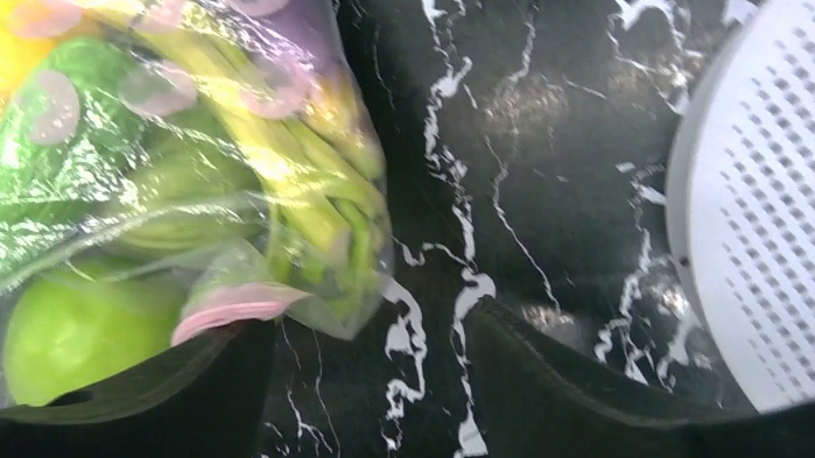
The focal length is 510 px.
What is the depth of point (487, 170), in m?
0.235
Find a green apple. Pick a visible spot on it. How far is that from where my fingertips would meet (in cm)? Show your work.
Where the fingertips would meet: at (372, 306), depth ≈ 14.9 cm
Green apple: at (91, 324), depth ≈ 17.9 cm
Forward = object depth - fingertip depth = 17.9 - 14.9 = 3.0 cm
Right of the fingertips ≈ -10.1 cm
Down from the fingertips ≈ 1.1 cm
Distance = √(forward² + right² + down²) = √(3.0² + (-10.1)² + 1.1²) = 10.6 cm
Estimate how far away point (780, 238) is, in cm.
13.7
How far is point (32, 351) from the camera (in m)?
0.178
